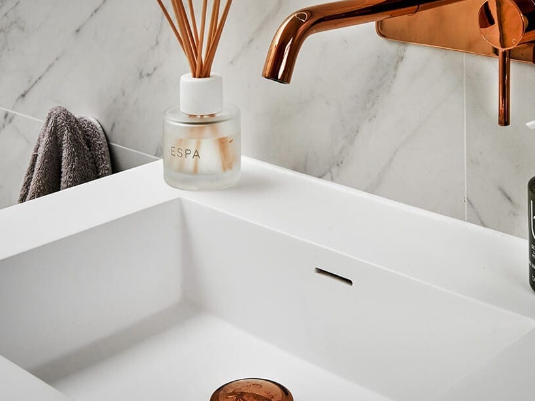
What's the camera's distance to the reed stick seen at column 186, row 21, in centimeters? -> 132.2 centimeters
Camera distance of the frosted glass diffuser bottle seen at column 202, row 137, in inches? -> 52.8 inches
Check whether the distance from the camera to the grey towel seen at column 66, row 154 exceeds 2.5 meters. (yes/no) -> No
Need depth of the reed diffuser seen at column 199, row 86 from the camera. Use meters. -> 1.330 meters
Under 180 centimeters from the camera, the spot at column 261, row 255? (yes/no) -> Yes
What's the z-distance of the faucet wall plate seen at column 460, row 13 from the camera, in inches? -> 47.2 inches
